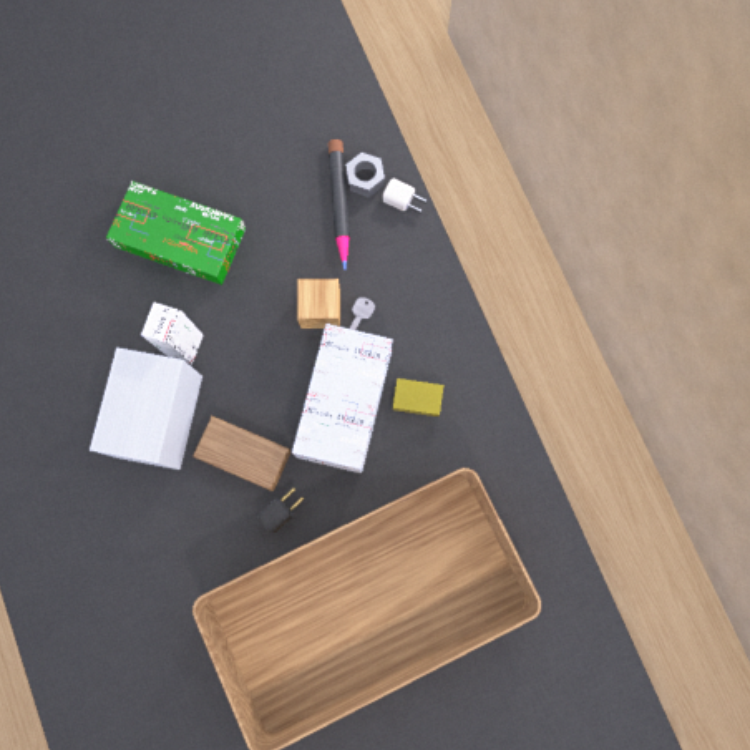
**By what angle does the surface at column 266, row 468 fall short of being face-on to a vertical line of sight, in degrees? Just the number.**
1

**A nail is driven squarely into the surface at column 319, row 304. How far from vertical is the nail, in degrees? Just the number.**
0

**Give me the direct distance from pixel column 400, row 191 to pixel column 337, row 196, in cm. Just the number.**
7

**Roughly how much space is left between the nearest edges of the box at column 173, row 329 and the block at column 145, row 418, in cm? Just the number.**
1

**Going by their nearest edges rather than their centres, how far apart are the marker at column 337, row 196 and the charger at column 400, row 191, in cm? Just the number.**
4

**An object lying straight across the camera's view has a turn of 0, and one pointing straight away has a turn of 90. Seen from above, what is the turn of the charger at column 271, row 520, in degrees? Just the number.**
43

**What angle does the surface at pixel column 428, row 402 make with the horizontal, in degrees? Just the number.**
1

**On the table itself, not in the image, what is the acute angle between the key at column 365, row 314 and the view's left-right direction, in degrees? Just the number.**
62

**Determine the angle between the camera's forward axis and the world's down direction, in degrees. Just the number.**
11

